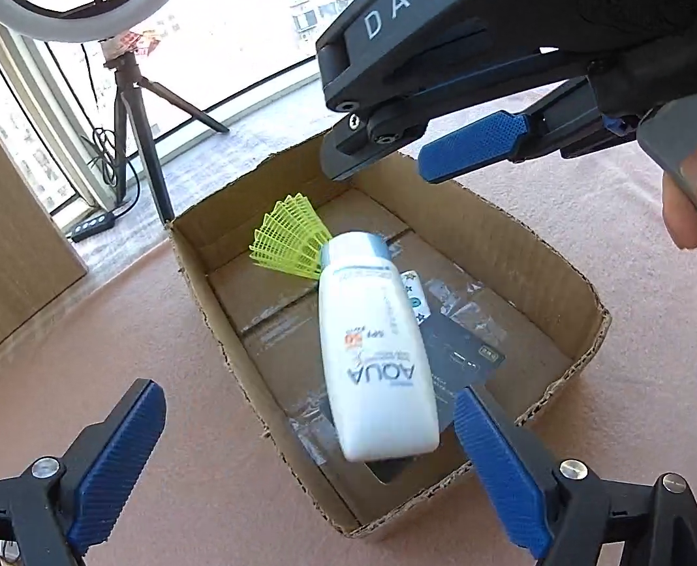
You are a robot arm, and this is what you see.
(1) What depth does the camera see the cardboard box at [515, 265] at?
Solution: It's 22.6 cm away.
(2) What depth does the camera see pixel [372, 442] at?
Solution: It's 13.1 cm away.
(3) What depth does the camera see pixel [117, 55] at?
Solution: It's 31.2 cm away.
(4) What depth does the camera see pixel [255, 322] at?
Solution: It's 27.9 cm away.
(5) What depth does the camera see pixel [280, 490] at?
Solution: It's 20.4 cm away.
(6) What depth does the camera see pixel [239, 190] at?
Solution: It's 30.3 cm away.
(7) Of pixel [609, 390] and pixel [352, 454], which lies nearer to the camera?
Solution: Going with pixel [352, 454].
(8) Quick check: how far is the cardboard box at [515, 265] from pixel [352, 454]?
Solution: About 15.3 cm, straight-line.
